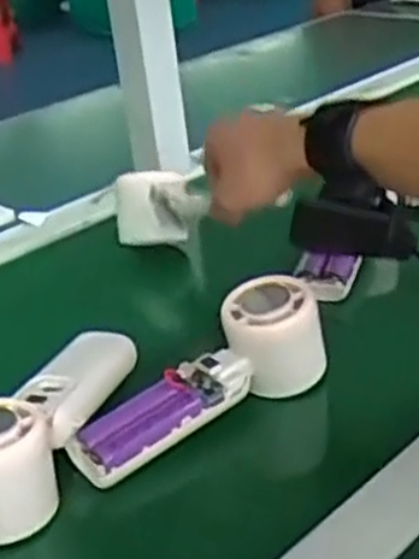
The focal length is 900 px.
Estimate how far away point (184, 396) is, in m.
0.495
